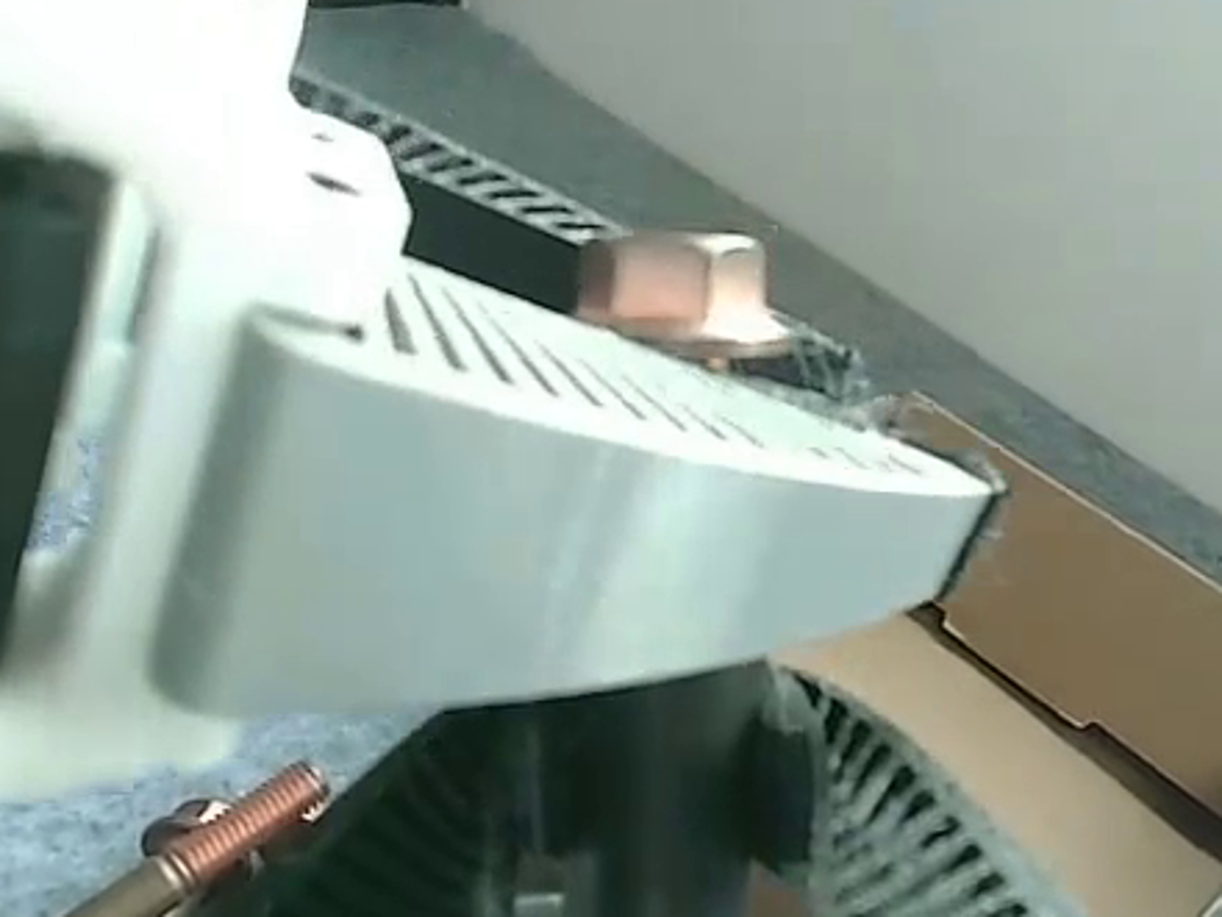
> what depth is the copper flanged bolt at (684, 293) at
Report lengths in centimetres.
10.4
